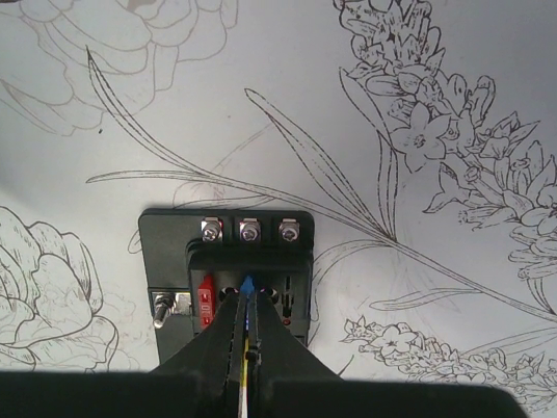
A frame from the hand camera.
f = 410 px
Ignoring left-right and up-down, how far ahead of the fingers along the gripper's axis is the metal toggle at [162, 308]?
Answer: 1.4 cm
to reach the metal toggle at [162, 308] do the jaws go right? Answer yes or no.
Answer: No
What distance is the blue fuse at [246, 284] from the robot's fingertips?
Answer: 0.8 cm
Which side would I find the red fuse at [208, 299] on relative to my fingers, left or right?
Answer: Left
